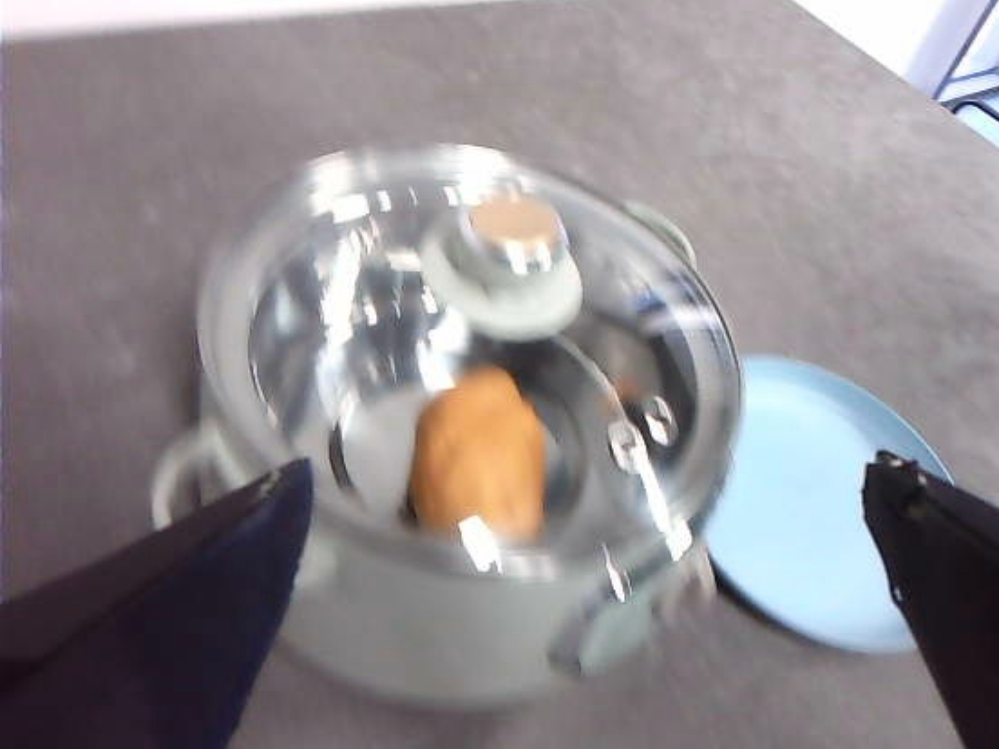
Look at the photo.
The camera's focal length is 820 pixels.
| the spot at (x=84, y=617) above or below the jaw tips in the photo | below |
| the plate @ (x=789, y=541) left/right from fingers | 4.7 inches to the right |
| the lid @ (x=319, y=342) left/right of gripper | left |
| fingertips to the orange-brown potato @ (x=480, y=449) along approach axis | 8.3 inches |
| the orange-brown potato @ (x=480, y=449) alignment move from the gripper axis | 2.0 inches to the left; 4.5 inches down |
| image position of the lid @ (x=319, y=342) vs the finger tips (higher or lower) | higher |
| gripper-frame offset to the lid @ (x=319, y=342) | 5.1 inches to the left; 3.1 inches down; 9.8 inches forward |
